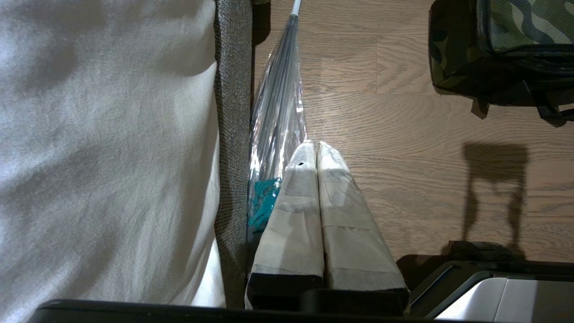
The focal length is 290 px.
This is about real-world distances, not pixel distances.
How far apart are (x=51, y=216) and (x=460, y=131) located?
26.72 inches

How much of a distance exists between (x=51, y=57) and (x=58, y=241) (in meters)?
0.06

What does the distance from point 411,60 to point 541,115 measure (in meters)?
0.29

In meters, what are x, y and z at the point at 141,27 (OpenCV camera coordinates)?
(-0.077, -0.074, 0.153)

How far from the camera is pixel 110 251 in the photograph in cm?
12.5

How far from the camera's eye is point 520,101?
23.74 inches

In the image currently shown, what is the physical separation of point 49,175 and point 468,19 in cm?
60.3

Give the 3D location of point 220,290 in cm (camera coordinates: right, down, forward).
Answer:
(-6.1, 11.5, 26.8)

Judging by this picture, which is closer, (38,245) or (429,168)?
(38,245)

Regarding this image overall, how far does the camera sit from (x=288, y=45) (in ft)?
2.00

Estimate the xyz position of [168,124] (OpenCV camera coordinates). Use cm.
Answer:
(-7.3, -2.5, 17.8)

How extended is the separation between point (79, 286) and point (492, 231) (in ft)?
2.28

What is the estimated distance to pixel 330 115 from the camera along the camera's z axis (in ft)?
2.02

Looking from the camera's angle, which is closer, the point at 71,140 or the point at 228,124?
the point at 71,140

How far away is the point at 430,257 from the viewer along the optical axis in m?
0.59

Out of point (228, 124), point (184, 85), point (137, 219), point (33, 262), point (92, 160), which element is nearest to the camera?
point (33, 262)

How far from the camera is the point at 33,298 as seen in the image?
93mm

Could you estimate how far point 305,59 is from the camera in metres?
0.62

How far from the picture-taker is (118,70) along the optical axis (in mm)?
136

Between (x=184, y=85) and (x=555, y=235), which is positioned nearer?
(x=184, y=85)

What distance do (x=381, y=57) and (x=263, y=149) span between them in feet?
1.07

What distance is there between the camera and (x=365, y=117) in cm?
61.1

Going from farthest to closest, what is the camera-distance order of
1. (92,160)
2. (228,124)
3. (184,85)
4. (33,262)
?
(228,124) > (184,85) > (92,160) > (33,262)
